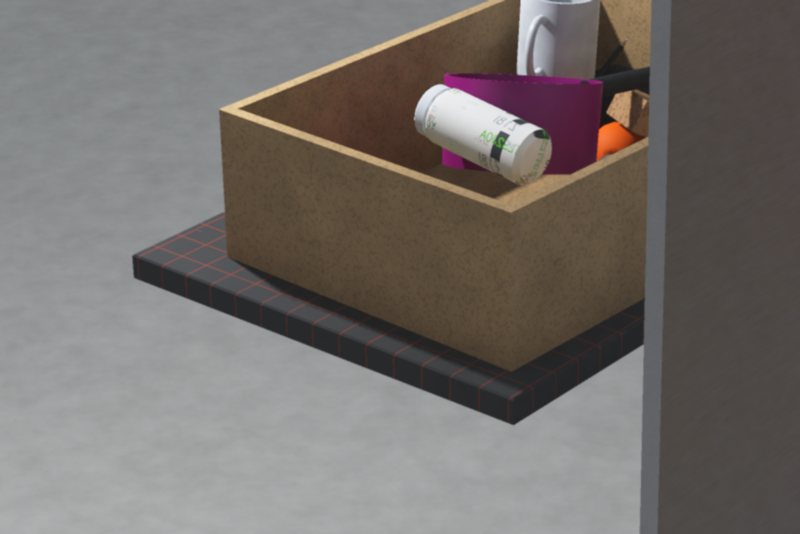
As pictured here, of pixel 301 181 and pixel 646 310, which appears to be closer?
pixel 646 310

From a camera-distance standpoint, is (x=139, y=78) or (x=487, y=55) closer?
(x=487, y=55)

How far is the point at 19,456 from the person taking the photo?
3969 mm

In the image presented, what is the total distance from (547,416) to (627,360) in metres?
0.234

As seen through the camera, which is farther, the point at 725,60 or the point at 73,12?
the point at 73,12

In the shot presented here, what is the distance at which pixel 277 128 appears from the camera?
2613mm

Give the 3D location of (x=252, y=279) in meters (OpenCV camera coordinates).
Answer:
(-0.155, 0.014, 2.684)

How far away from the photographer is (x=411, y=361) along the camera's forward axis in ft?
8.252

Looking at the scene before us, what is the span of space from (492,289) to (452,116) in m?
0.233

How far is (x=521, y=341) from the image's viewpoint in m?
2.486

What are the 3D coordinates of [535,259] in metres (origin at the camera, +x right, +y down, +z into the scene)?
(0.131, -0.008, 2.465)

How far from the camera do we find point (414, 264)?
2.533 m

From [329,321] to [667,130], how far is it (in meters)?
0.535

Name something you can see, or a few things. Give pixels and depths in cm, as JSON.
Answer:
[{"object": "mug", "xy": [558, 38], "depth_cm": 286.6}]

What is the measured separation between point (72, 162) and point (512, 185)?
2261 millimetres

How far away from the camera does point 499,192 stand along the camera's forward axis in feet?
9.399

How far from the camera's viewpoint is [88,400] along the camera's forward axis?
4.130 m

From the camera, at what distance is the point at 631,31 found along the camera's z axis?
3.021 meters
